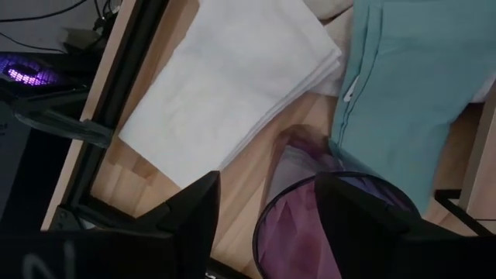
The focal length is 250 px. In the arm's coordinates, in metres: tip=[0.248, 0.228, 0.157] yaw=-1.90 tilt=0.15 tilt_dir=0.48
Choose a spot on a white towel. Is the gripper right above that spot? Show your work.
White towel: pixel (257, 51)
Going straight down, the gripper lands at: (277, 121)
Gap right in the picture ≈ -0.018 m
Gap up in the picture ≈ 0.069 m
Picture right, in the arm's axes = (cos(yaw), sin(yaw)) = (cos(-1.90), sin(-1.90)) = (-0.323, -0.946)
Picture up, in the arm's axes = (-sin(yaw), cos(yaw)) = (0.946, -0.323)
Move = gap right × picture right + gap up × picture up = -0.018 × (-0.323, -0.946) + 0.069 × (0.946, -0.323) = (0.071, -0.005) m
Target = tip + move = (0.248, 0.228) + (0.071, -0.005) = (0.319, 0.223) m
Length of the move = √(0.071² + (-0.005)²) = 0.071 m
Lined up (within 0.02 m)? 0.071 ≥ 0.02, so no
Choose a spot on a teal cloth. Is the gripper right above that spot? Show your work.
Teal cloth: pixel (422, 61)
Going straight down, the gripper lands at: (277, 121)
Gap right in the picture ≈ 0.118 m
Gap up in the picture ≈ 0.058 m
Picture right, in the arm's axes = (cos(yaw), sin(yaw)) = (cos(-1.90), sin(-1.90)) = (-0.323, -0.946)
Picture up, in the arm's axes = (-sin(yaw), cos(yaw)) = (0.946, -0.323)
Move = gap right × picture right + gap up × picture up = 0.118 × (-0.323, -0.946) + 0.058 × (0.946, -0.323) = (0.017, -0.130) m
Target = tip + move = (0.248, 0.228) + (0.017, -0.130) = (0.265, 0.098) m
Length of the move = √(0.017² + (-0.130)²) = 0.131 m
Lined up (within 0.02 m)? 0.131 ≥ 0.02, so no
